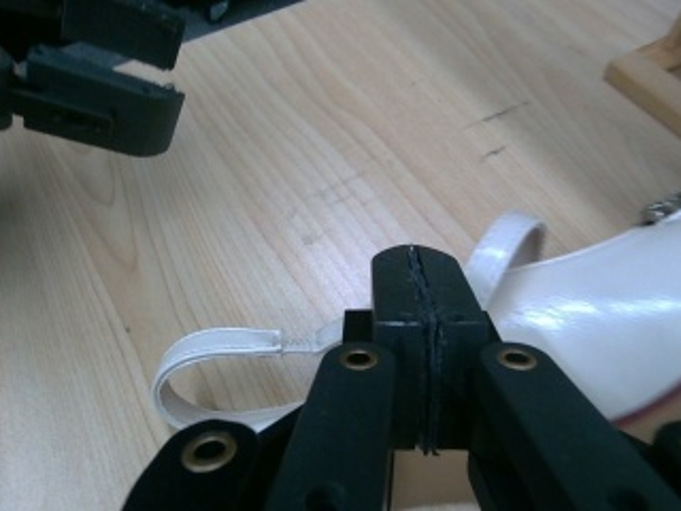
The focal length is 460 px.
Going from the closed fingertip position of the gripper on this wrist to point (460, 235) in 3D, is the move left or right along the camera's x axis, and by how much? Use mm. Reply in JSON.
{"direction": "right", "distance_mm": 36}

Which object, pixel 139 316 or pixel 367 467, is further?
pixel 139 316

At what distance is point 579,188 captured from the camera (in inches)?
8.17

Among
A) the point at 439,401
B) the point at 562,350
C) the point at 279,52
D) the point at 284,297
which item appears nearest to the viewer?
the point at 439,401

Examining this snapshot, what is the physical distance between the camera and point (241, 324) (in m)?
0.18

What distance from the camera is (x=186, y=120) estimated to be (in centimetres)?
24.8

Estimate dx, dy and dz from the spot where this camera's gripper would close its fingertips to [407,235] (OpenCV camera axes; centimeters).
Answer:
(1.3, -1.5, 8.9)

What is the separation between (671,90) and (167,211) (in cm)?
25.6

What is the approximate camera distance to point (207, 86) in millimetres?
261

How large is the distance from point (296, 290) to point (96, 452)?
8.9 centimetres

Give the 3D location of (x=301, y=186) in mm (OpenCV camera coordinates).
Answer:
(-18, -33, 219)

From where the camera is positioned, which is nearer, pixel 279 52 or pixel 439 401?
pixel 439 401

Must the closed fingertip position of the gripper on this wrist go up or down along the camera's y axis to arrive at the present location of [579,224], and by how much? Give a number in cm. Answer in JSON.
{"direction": "up", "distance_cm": 2.0}

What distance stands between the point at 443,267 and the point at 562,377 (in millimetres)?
47

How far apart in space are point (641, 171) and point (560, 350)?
0.15 meters

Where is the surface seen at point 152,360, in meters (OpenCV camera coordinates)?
(-0.071, 0.040, 0.180)

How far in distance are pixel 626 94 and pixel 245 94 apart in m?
0.20

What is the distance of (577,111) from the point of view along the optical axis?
0.763 feet

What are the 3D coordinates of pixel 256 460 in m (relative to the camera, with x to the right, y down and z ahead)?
(-0.010, 0.025, 0.057)

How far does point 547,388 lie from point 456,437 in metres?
0.02

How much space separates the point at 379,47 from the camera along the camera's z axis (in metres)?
0.27

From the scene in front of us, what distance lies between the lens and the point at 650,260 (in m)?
0.11

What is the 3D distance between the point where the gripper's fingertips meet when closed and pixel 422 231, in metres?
0.09

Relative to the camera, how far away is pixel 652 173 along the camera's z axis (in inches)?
8.22

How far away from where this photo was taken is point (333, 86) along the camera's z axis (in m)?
0.26

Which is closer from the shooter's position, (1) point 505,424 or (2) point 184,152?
(1) point 505,424

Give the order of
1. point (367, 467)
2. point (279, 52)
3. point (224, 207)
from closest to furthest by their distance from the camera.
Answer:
point (367, 467) → point (224, 207) → point (279, 52)
